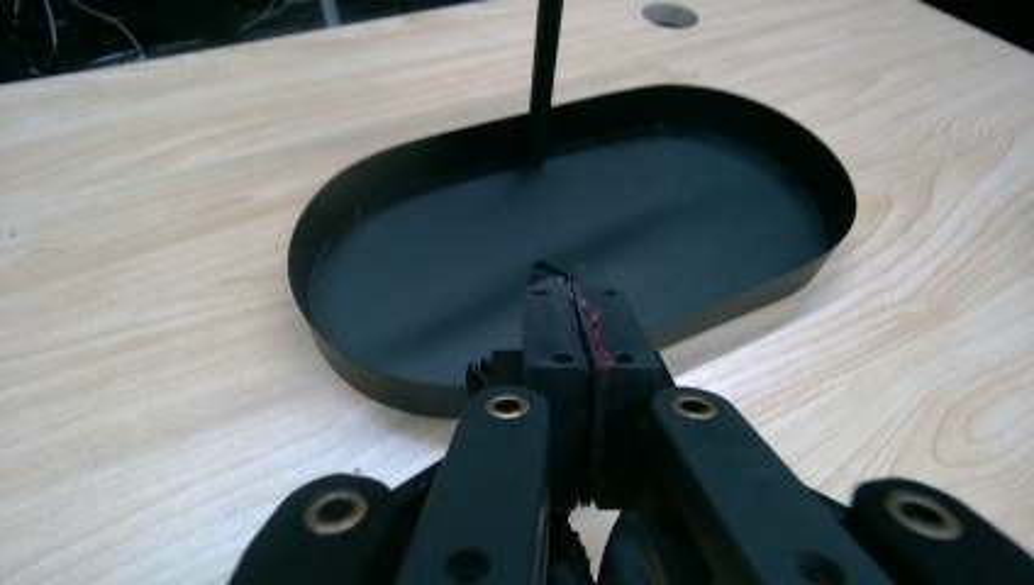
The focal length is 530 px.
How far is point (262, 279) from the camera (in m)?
0.260
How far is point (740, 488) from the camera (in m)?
0.057
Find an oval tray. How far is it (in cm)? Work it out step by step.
Pixel: (684, 203)
Edge pixels: (307, 320), (826, 148)
Apparent size = √((826 − 307)² + (320 − 148)²) = 547 px
True size ≈ 30.0 cm
Distance = focal length × true size ÷ apparent size = 530 × 30.0 ÷ 547 = 29.1 cm
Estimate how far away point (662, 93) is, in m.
0.332
